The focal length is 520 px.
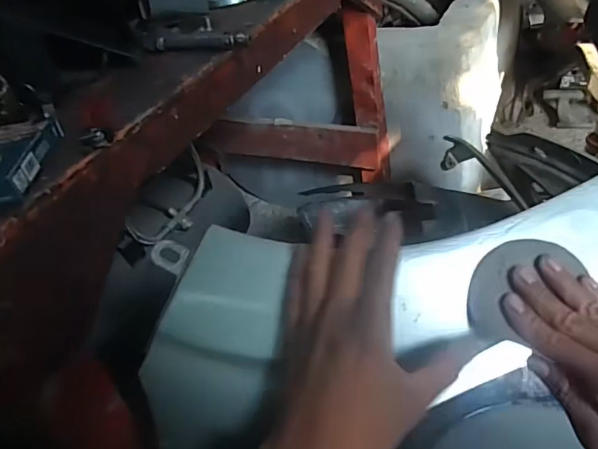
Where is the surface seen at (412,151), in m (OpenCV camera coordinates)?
(0.243, -0.156, 1.078)

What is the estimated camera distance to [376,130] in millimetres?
1008

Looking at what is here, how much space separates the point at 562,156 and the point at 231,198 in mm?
626

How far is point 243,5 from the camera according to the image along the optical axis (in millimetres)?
638

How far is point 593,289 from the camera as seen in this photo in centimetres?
35.0

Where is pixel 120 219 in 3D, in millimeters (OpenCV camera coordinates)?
(-135, -5, 413)

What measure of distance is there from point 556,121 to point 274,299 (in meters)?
1.334

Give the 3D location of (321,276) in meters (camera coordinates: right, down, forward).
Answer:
(0.015, 0.033, 0.340)

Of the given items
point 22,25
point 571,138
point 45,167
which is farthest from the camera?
point 571,138

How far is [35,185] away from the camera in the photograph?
35.9cm

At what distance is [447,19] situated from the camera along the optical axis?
3.292 feet

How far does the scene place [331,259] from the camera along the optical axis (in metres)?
0.342

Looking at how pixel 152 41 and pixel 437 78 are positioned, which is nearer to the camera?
pixel 152 41

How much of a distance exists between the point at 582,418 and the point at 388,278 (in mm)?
148

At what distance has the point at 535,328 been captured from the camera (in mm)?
338

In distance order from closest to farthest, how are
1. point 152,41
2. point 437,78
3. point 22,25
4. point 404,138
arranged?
point 22,25, point 152,41, point 437,78, point 404,138

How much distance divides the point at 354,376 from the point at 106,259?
216 mm

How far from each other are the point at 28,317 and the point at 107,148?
0.125 metres

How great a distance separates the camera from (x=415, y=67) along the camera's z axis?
37.91 inches

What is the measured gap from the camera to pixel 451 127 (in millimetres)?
1002

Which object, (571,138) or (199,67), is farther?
(571,138)

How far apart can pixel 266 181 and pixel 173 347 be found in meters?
0.956

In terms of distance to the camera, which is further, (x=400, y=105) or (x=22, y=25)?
(x=400, y=105)
